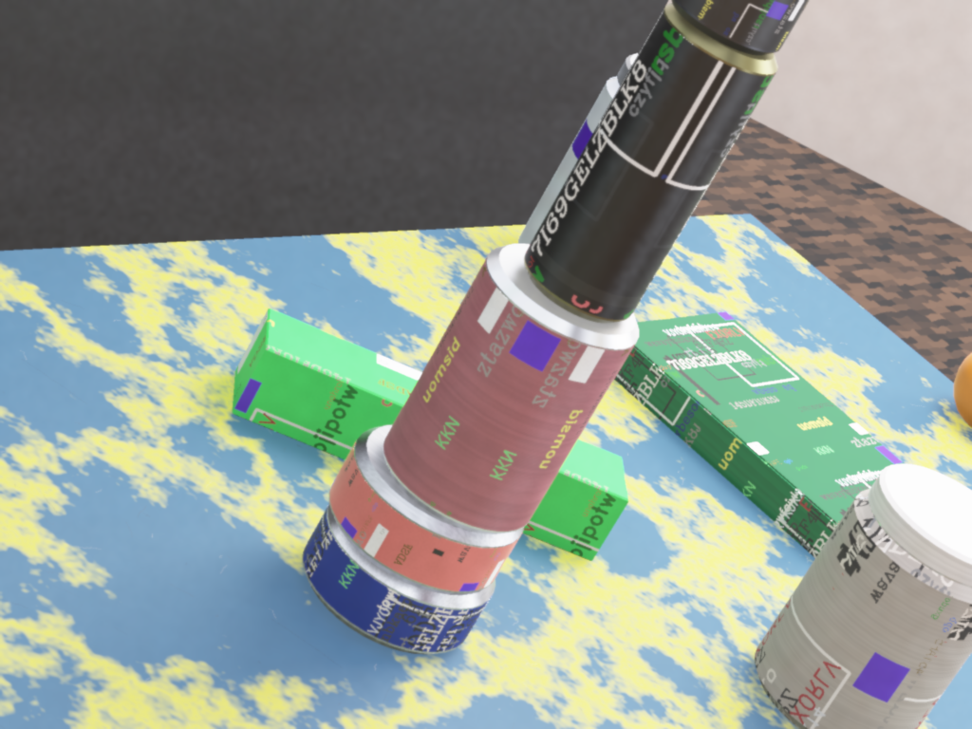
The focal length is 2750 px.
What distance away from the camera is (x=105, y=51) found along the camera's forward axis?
1567 mm

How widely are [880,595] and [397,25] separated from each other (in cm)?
60.4

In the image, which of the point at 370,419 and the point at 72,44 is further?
the point at 72,44

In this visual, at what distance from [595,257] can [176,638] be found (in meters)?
0.238

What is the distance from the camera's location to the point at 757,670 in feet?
4.465

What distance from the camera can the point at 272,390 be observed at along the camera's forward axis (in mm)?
1331

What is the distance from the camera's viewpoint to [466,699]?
4.014 feet

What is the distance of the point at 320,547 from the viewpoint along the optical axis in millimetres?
1232

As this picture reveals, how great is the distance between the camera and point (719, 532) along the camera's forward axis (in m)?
1.484

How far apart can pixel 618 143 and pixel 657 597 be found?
33.2 cm

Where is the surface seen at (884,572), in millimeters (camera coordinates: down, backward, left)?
(99, -1303, -189)

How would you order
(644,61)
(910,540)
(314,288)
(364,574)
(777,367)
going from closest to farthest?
1. (644,61)
2. (364,574)
3. (910,540)
4. (314,288)
5. (777,367)

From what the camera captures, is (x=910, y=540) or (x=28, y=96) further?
(x=28, y=96)

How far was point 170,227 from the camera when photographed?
1721mm

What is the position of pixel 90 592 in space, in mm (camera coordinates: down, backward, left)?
(96, -1153, 166)

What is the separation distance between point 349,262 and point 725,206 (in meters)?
2.973

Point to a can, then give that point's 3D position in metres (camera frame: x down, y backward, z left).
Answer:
(502, 400), at (0.015, -1.167, -0.007)

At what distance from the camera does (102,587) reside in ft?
3.806
